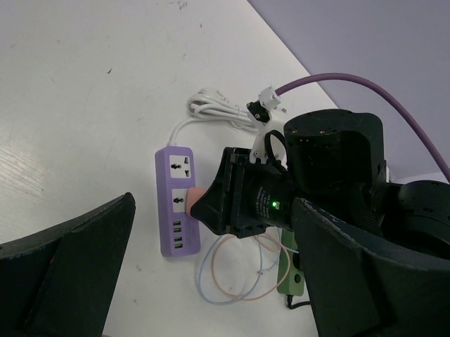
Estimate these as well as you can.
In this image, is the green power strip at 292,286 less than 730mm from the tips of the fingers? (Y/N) Y.
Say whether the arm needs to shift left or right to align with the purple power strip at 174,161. For the purple power strip at 174,161, it's left.
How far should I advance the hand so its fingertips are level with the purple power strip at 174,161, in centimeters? Still 18.3cm.
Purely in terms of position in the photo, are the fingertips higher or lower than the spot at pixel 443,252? The fingertips are higher in the photo.
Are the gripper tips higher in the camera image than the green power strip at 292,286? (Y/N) Y.
